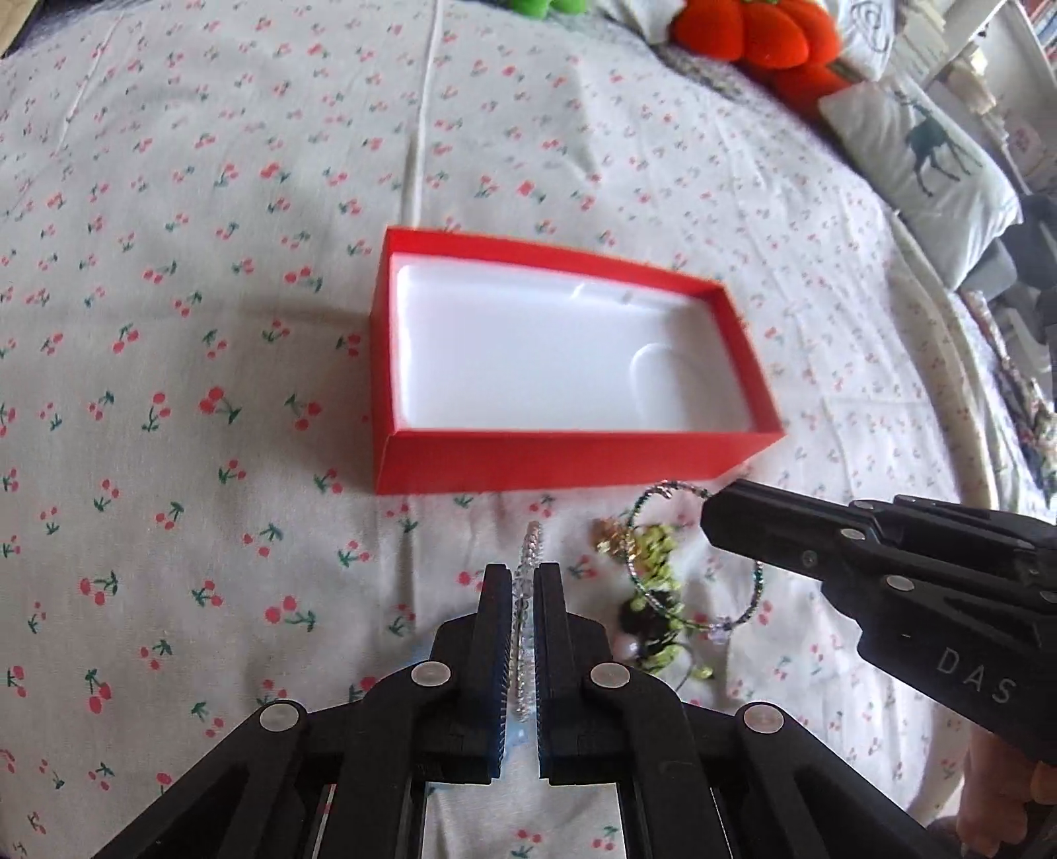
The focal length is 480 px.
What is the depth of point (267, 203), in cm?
21.6
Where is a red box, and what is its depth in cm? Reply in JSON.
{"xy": [420, 454], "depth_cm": 15.9}
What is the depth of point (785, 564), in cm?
12.3
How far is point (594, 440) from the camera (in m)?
0.172
